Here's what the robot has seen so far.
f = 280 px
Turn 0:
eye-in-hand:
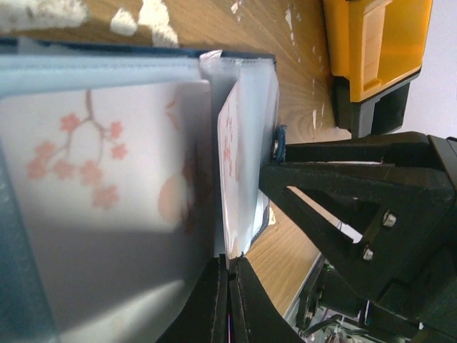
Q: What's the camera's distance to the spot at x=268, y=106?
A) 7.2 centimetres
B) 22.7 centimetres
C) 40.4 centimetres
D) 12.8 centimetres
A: D) 12.8 centimetres
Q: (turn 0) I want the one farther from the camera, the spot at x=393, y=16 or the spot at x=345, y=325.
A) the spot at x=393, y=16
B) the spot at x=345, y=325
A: B) the spot at x=345, y=325
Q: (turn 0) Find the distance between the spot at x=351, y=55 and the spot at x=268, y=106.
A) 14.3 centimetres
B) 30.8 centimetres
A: A) 14.3 centimetres
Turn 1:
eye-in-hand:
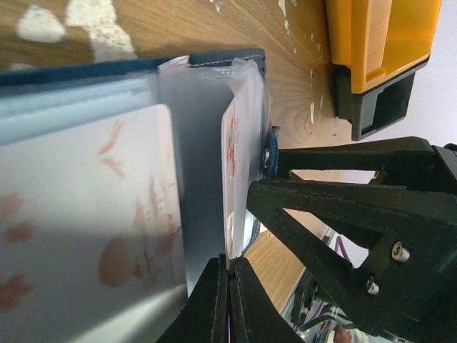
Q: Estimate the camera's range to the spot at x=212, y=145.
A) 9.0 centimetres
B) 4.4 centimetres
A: A) 9.0 centimetres
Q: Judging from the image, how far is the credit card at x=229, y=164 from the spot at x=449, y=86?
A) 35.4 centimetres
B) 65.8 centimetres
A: B) 65.8 centimetres
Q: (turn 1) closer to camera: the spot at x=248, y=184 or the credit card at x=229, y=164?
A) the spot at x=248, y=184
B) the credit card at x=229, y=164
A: B) the credit card at x=229, y=164
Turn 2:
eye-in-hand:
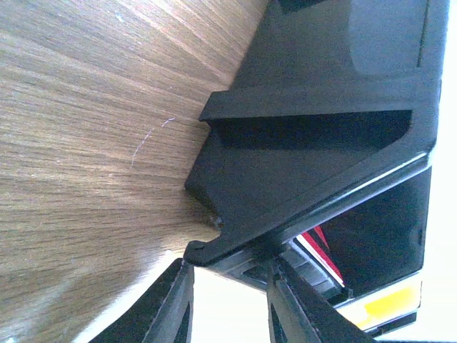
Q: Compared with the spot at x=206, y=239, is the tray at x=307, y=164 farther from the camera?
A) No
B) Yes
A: A) No
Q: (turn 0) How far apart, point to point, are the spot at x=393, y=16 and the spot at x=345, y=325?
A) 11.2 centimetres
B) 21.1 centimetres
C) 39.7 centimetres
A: C) 39.7 centimetres
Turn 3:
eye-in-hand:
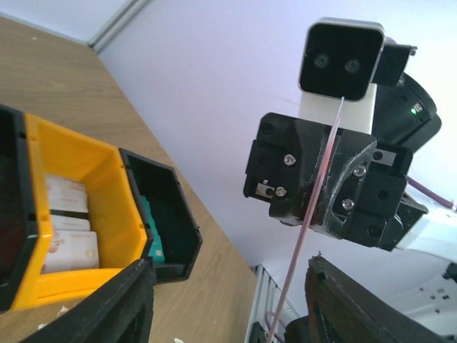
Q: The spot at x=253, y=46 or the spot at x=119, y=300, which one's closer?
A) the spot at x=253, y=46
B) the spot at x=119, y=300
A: B) the spot at x=119, y=300
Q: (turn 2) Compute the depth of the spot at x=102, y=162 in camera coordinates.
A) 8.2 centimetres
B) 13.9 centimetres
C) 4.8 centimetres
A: A) 8.2 centimetres
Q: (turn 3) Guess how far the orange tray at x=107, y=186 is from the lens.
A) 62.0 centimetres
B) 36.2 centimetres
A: B) 36.2 centimetres
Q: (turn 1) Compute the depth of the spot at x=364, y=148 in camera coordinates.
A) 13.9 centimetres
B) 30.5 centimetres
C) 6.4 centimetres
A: A) 13.9 centimetres
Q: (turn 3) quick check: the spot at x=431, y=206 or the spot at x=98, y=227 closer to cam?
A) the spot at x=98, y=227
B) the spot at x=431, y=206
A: B) the spot at x=431, y=206
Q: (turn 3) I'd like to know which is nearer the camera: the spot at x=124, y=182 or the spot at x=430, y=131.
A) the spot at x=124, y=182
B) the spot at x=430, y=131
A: B) the spot at x=430, y=131
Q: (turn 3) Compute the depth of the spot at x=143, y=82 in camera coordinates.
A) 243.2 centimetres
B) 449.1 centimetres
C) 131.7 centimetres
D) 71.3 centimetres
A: D) 71.3 centimetres
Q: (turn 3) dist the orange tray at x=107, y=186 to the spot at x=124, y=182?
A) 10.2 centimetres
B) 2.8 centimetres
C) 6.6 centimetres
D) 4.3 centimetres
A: B) 2.8 centimetres
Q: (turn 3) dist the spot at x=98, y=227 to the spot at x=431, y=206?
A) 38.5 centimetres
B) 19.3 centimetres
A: A) 38.5 centimetres
